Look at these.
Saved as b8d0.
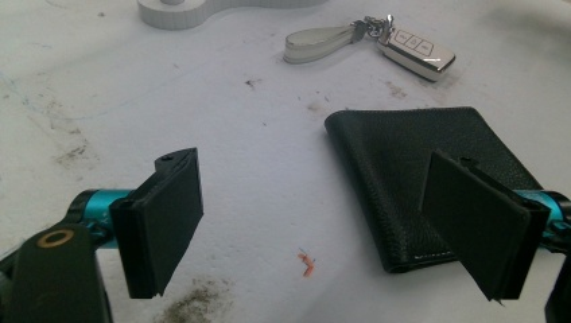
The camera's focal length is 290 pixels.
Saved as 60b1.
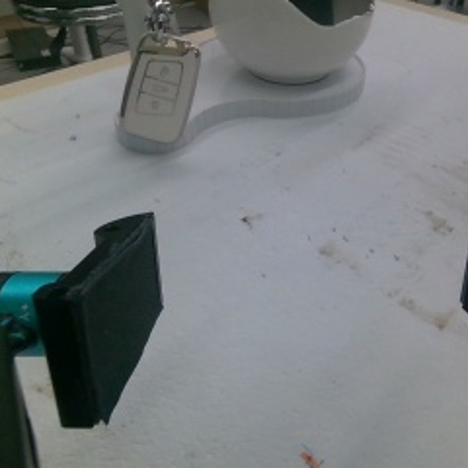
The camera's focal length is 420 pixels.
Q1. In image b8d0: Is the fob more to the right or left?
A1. right

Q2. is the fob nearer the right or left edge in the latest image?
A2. left

